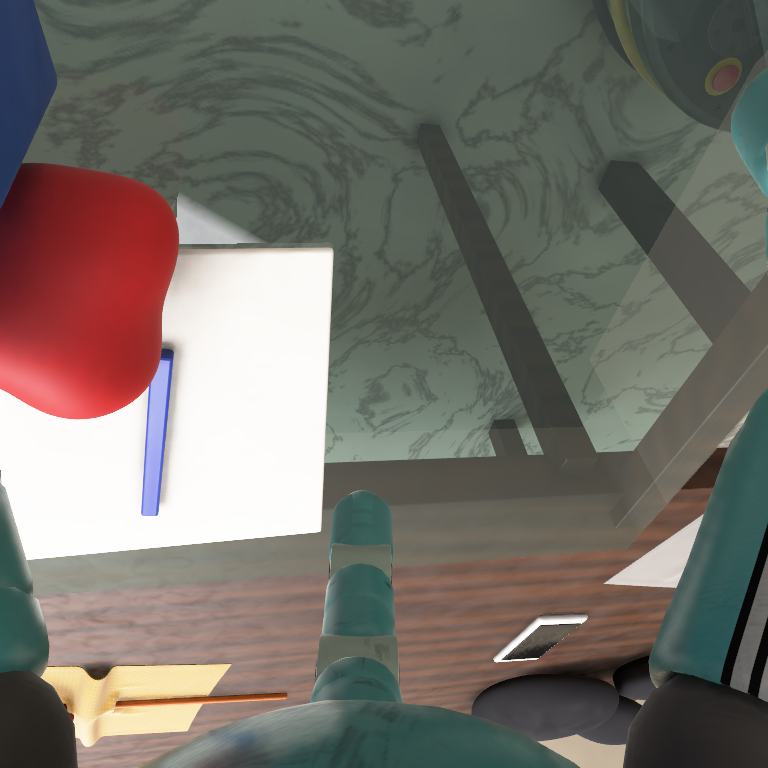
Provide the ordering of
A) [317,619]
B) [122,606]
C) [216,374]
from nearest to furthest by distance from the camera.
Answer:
[216,374] → [122,606] → [317,619]

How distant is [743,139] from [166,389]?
0.930 ft

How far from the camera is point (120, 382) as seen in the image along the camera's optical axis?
0.719ft

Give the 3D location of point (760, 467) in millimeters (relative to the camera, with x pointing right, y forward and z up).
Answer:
(37, 60, -8)

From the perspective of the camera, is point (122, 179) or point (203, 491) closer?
point (122, 179)

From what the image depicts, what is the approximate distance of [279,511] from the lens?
17.43 inches

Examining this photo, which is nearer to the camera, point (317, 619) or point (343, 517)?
point (343, 517)

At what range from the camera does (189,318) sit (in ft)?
0.987

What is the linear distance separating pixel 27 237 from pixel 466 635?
0.774m

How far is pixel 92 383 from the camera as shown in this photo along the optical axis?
20.9 centimetres

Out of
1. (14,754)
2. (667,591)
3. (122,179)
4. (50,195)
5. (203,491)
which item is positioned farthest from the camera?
(667,591)

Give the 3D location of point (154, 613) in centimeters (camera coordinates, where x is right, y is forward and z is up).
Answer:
(-23.4, 63.0, -23.4)

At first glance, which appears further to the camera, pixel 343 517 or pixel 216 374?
pixel 216 374

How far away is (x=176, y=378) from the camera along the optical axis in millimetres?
329

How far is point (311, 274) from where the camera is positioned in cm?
29.3

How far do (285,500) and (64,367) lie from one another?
9.93 inches

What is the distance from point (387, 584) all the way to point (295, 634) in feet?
2.067

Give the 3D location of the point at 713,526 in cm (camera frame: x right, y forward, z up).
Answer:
(3.2, 6.0, -1.4)

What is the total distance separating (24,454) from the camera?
0.354m

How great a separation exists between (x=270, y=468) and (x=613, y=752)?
2.844m

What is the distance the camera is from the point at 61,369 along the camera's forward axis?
0.652 feet

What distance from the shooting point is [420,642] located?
819 millimetres

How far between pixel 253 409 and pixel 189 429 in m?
0.040
